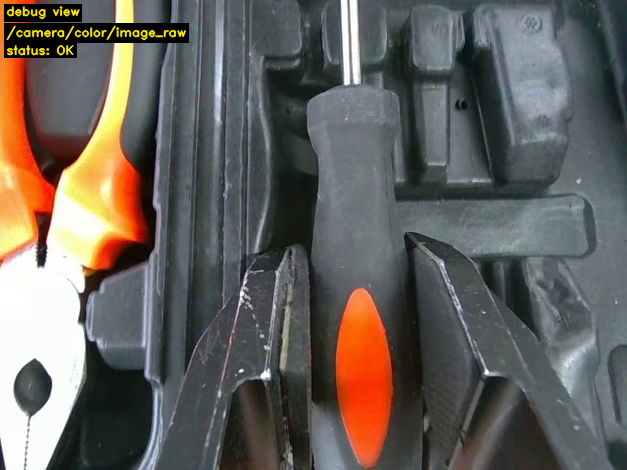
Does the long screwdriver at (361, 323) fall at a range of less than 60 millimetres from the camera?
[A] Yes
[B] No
[B]
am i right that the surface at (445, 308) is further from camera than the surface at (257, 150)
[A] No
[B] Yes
[A]
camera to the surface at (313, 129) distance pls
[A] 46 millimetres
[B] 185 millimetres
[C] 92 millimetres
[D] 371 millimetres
[C]
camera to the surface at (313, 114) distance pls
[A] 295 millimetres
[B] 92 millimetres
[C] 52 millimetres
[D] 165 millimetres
[B]
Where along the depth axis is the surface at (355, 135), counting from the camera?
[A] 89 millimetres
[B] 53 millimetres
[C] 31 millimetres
[A]
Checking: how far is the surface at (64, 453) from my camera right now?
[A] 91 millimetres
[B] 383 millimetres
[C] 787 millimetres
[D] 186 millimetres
[A]
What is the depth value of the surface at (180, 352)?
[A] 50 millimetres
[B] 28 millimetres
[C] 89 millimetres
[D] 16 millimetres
[C]
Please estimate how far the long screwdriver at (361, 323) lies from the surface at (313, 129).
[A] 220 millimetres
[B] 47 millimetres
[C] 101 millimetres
[B]
